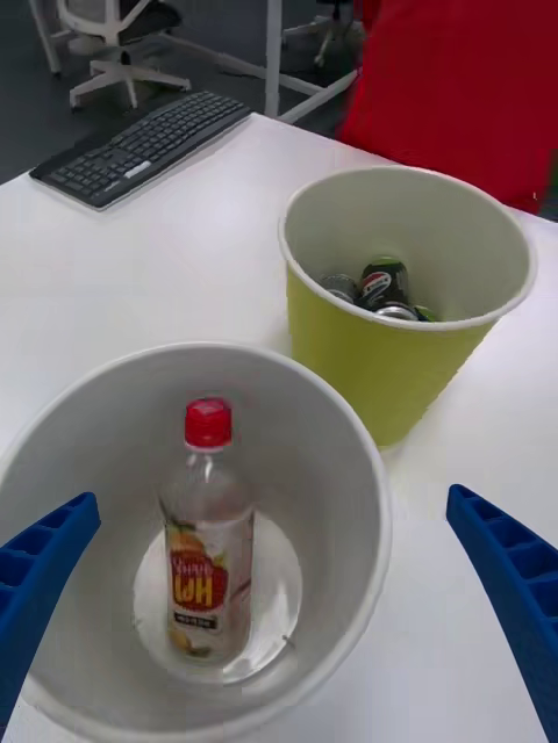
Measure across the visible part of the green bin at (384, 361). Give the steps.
Actual size ≈ 20.3 cm
Opposite edges: (292, 198), (471, 352)
Size in the image = sqrt((471 - 292)^2 + (352 - 198)^2) = 236 px
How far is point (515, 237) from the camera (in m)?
0.373
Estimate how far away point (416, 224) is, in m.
0.459
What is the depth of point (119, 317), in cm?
59.2
